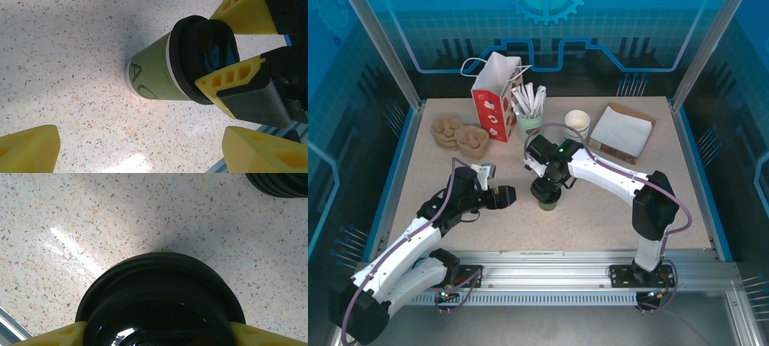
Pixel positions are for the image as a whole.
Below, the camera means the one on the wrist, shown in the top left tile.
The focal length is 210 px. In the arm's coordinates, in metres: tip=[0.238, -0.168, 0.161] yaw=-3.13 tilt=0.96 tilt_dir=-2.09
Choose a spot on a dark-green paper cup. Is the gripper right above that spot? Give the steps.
Dark-green paper cup: at (154, 79)
Where the gripper would land: (56, 130)
Offset right in the picture ~ 0.074 m
Offset up in the picture ~ 0.050 m
Picture right, in the arm's axes = (cos(yaw), sin(yaw)) = (cos(-3.13), sin(-3.13)) = (-1.000, -0.012)
Picture up, in the arm's axes = (-sin(yaw), cos(yaw)) = (0.012, -1.000)
Move = offset right * picture right + offset up * picture up = 0.074 * (-1.000, -0.012) + 0.050 * (0.012, -1.000) = (-0.073, -0.051) m
Target = tip + move = (0.238, -0.168) + (-0.073, -0.051) = (0.165, -0.219) m
Length of the move = sqrt((-0.073)**2 + (-0.051)**2) = 0.089 m
Lined up (within 0.02 m)? 0.089 >= 0.02, so no
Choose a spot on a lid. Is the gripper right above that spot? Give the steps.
Lid: at (201, 60)
Where the gripper would land: (56, 130)
Offset right in the picture ~ 0.082 m
Offset up in the picture ~ 0.058 m
Picture right, in the arm's axes = (cos(yaw), sin(yaw)) = (cos(-3.13), sin(-3.13)) = (-1.000, -0.012)
Picture up, in the arm's axes = (-sin(yaw), cos(yaw)) = (0.012, -1.000)
Move = offset right * picture right + offset up * picture up = 0.082 * (-1.000, -0.012) + 0.058 * (0.012, -1.000) = (-0.081, -0.059) m
Target = tip + move = (0.238, -0.168) + (-0.081, -0.059) = (0.157, -0.227) m
Length of the move = sqrt((-0.081)**2 + (-0.059)**2) = 0.100 m
Lined up (within 0.02 m)? 0.100 >= 0.02, so no
